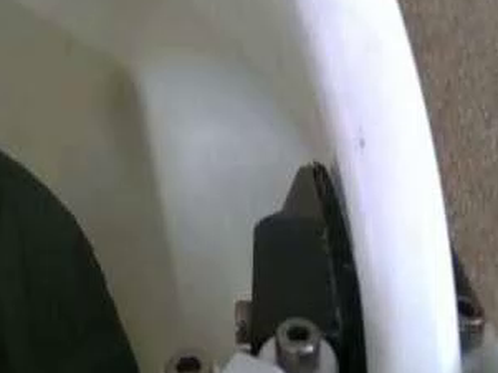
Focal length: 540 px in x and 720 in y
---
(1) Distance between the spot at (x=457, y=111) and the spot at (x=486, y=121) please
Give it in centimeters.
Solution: 1.7 centimeters
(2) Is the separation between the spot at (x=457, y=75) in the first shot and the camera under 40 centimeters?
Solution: yes
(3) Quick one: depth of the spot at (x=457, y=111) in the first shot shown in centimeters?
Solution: 31.0 centimeters
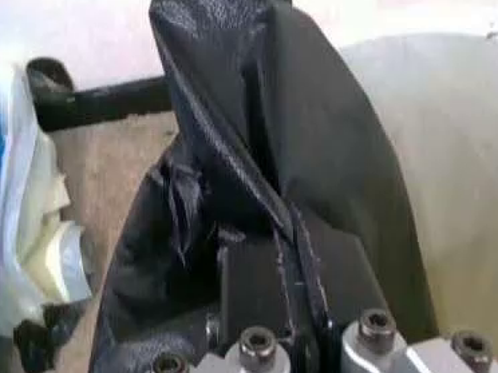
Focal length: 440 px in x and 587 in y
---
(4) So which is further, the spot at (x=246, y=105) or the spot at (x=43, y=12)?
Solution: the spot at (x=43, y=12)
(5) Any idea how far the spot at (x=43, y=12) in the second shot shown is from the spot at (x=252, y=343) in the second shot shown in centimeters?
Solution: 56.8 centimeters
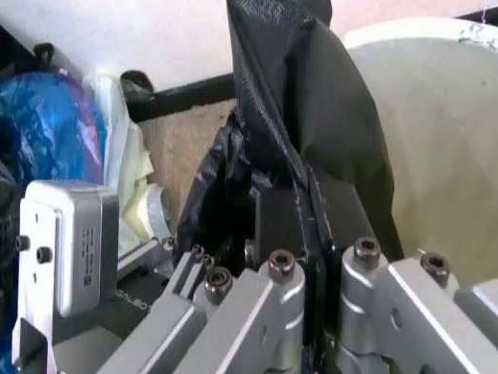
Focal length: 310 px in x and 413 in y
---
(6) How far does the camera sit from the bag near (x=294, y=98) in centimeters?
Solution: 13.5 centimeters
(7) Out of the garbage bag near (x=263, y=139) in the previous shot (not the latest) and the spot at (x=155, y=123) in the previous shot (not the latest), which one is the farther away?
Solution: the spot at (x=155, y=123) in the previous shot (not the latest)
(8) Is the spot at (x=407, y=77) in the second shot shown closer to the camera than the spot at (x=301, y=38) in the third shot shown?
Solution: no
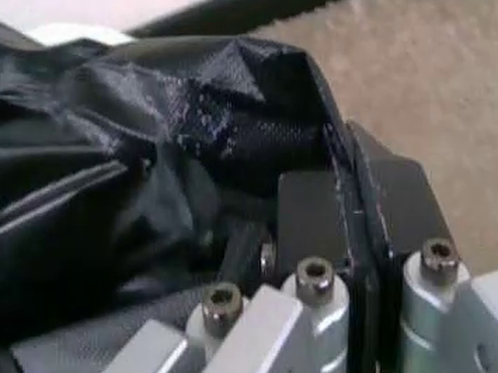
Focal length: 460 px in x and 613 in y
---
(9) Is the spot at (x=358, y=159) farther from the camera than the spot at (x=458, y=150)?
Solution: no
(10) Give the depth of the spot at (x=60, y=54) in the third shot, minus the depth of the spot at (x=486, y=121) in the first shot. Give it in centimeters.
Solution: 32.1 centimeters
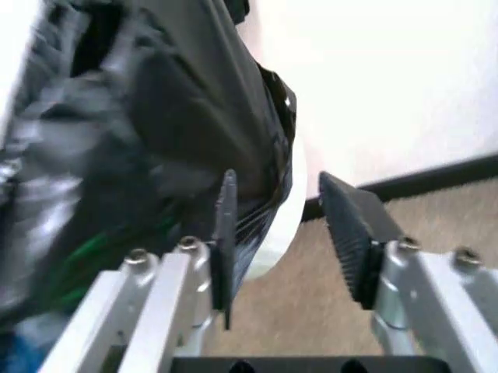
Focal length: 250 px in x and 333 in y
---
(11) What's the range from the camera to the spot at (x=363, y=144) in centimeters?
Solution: 53.2 centimeters
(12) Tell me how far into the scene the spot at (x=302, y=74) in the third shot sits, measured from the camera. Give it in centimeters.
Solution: 13.4 centimeters
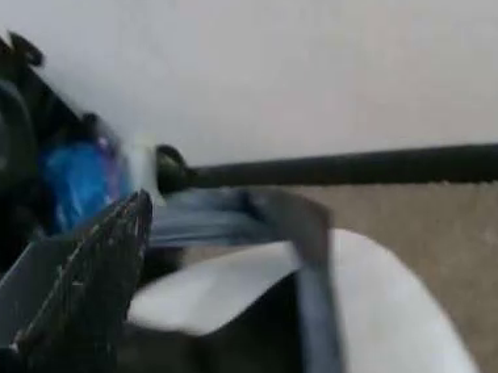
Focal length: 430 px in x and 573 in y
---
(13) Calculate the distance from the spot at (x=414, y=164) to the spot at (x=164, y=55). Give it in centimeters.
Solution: 38.6 centimeters
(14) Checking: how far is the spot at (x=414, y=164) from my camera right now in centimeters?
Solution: 58.6 centimeters
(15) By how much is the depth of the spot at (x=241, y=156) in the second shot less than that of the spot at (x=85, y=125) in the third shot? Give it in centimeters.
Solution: 41.9 centimeters
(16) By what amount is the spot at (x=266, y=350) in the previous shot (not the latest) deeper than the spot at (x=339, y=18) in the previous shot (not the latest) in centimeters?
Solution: 10.5 centimeters
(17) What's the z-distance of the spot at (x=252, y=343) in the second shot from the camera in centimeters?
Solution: 8.5 centimeters
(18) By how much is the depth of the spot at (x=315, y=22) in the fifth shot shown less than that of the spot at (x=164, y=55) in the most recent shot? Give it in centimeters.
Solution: 24.2 centimeters
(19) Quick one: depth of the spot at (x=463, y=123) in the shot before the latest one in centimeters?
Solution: 49.0 centimeters
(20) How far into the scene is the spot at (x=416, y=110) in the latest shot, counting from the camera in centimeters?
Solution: 52.1 centimeters
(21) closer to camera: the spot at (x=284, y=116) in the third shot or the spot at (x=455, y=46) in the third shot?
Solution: the spot at (x=284, y=116) in the third shot
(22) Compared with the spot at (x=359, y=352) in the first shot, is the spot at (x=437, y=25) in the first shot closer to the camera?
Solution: no
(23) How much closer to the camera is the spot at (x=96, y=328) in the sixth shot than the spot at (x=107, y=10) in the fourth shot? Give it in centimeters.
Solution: 43.7 centimeters
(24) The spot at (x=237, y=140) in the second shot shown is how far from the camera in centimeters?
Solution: 13.4 centimeters
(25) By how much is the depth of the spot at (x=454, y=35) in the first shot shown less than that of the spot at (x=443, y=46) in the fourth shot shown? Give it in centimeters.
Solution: 13.5 centimeters
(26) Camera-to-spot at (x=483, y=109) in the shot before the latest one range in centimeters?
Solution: 47.2 centimeters
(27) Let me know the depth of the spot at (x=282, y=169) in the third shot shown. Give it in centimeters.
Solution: 13.3 centimeters
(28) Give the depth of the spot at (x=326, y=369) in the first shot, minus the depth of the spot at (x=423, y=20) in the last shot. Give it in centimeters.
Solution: -34.4 centimeters
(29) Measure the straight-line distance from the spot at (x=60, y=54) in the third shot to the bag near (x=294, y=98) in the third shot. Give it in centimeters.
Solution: 65.4 centimeters
